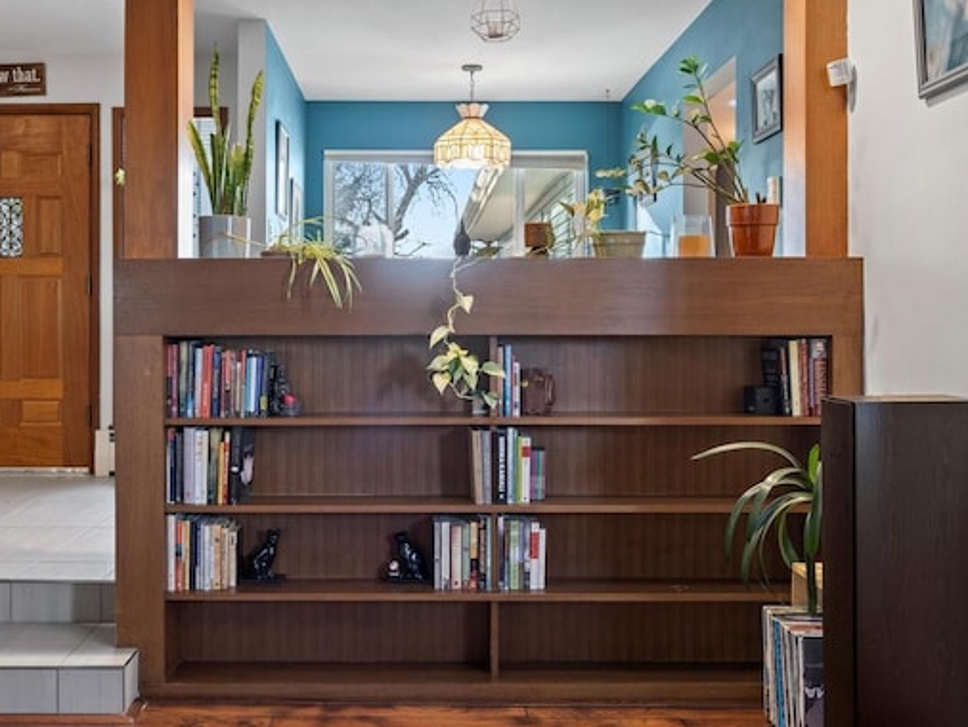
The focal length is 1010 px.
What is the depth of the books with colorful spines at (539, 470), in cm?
311.3
